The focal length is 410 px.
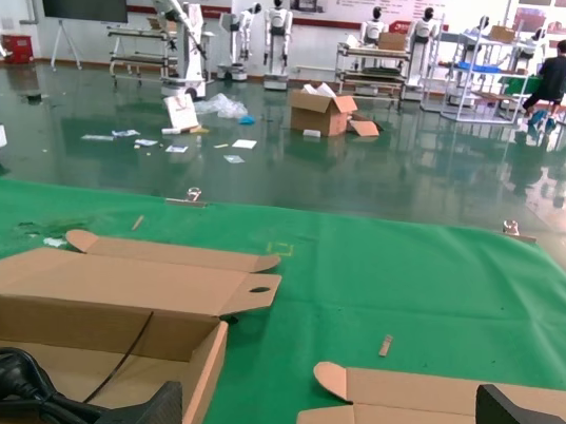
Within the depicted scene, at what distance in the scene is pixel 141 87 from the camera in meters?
5.413

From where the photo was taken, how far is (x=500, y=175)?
3.529 metres

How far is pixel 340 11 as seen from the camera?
576.1 centimetres

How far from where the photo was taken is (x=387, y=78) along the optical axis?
559.8 cm

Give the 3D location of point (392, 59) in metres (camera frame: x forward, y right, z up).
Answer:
(5.620, 1.510, 2.097)

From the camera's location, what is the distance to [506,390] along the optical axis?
1.248ft

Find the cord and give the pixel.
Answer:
[7, 378]

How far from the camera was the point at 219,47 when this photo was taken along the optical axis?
20.288 feet

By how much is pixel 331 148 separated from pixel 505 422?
3.737 meters

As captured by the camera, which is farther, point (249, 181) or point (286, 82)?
point (286, 82)

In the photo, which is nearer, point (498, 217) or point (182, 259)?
point (182, 259)

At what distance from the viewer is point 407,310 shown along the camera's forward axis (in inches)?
19.49

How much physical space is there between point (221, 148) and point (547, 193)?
9.006 ft

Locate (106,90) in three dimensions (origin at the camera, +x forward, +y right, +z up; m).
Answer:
(5.117, -2.132, 1.477)

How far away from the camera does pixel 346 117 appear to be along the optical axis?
4.179 m

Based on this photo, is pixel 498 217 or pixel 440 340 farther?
pixel 498 217

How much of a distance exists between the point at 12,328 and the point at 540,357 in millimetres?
542

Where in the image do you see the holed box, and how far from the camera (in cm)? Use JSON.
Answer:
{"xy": [91, 329], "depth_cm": 40.1}

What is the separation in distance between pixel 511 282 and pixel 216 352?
437mm
